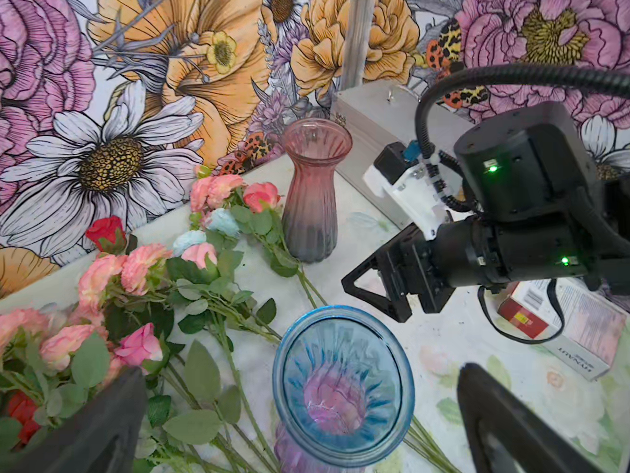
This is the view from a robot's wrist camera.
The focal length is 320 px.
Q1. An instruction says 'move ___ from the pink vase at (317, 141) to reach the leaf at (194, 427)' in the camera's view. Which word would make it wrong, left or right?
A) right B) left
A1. A

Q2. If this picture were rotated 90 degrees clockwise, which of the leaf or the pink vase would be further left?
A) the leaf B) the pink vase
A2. A

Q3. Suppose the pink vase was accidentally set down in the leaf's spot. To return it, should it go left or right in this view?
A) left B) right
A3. B

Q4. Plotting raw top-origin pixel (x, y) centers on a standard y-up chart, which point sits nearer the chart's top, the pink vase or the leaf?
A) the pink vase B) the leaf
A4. B

